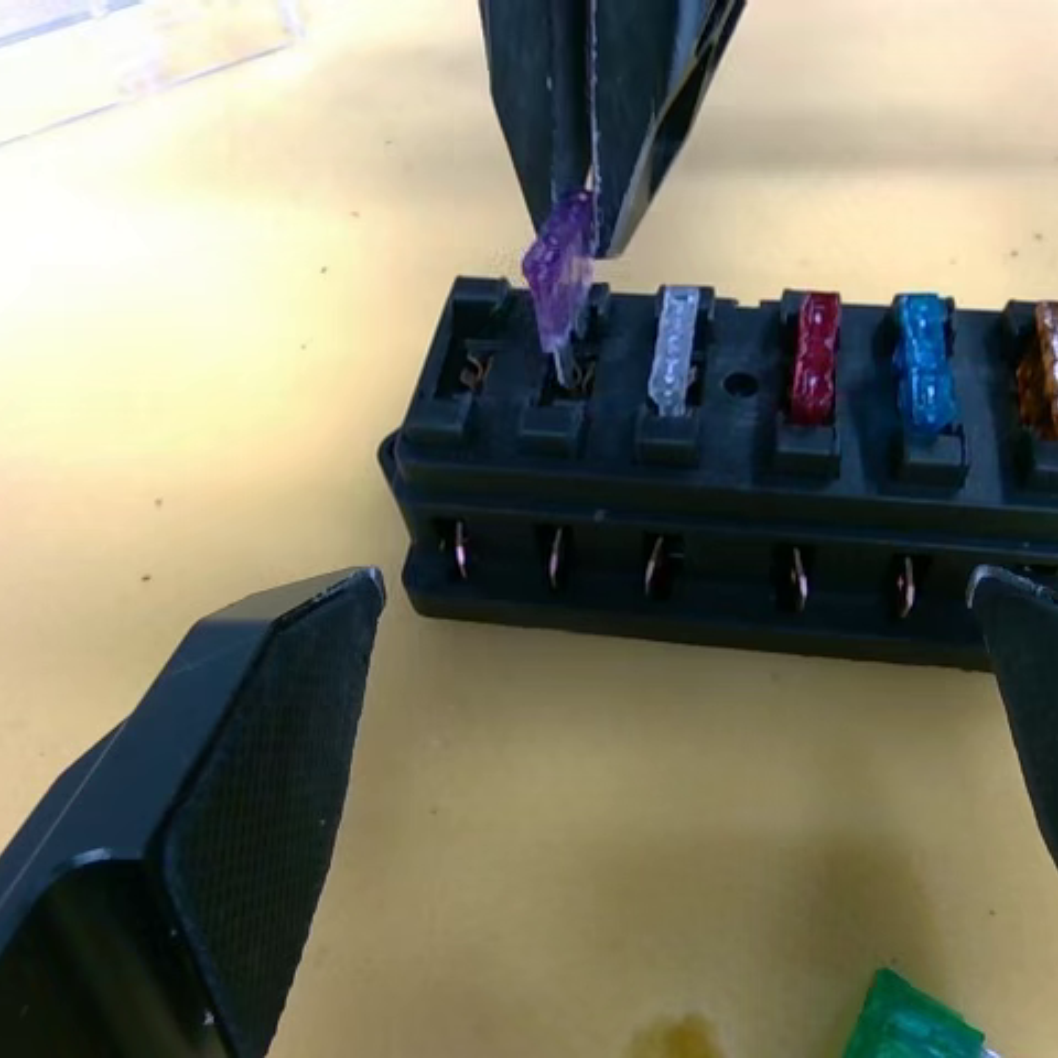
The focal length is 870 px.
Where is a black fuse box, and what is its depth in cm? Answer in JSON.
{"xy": [574, 508], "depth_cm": 11.5}
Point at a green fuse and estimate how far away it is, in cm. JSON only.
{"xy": [907, 1023], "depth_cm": 9.3}
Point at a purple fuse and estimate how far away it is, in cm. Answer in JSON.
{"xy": [558, 270], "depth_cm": 10.5}
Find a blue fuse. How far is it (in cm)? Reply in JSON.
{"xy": [920, 314], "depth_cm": 11.2}
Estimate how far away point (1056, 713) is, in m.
0.084
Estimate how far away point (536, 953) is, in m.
0.105
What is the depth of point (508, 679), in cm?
12.7
